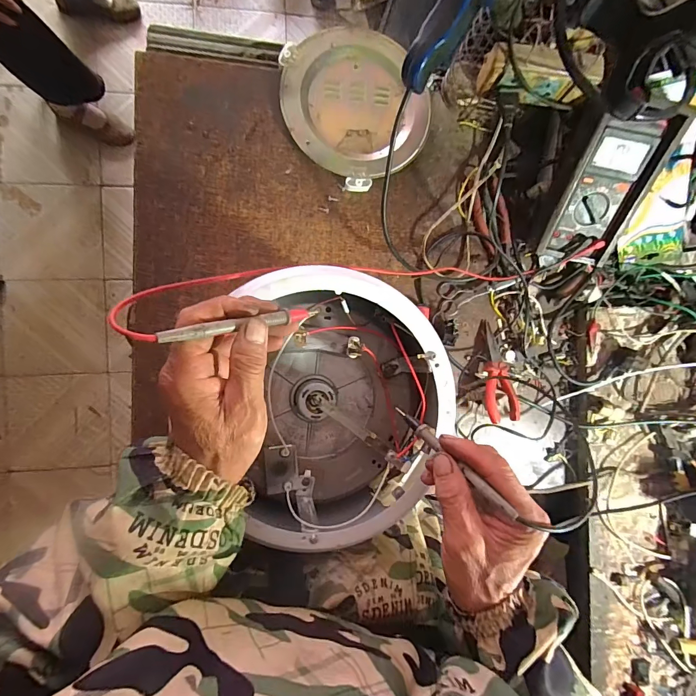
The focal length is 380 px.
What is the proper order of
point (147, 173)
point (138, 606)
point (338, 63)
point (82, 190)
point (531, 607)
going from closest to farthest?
point (138, 606) → point (531, 607) → point (147, 173) → point (338, 63) → point (82, 190)

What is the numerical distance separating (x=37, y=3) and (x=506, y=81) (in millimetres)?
1337

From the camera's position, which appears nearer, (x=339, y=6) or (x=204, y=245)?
(x=204, y=245)

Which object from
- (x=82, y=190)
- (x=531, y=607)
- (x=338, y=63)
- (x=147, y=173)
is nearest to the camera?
(x=531, y=607)

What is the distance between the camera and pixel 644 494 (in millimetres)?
589

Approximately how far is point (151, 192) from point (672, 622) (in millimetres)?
959

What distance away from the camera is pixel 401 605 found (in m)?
0.342

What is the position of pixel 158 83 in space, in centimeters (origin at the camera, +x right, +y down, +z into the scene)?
(-23.4, -32.6, 47.4)

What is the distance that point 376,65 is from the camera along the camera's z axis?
52.9 cm

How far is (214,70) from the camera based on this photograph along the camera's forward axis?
492 mm

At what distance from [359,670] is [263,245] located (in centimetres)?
45.1

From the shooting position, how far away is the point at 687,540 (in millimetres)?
575

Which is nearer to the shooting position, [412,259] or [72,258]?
[412,259]

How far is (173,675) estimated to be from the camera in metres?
0.206

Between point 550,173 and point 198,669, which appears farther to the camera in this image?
point 550,173

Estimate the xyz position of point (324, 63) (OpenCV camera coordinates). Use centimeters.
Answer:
(-3.2, -38.3, 51.7)

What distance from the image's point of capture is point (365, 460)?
405mm

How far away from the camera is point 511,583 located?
269mm

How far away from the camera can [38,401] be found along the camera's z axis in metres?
1.094

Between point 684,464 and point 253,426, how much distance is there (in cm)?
65.3

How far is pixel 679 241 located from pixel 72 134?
140.9 centimetres

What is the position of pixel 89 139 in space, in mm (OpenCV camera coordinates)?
(-720, -581, 1073)

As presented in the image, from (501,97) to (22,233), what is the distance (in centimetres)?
121.4
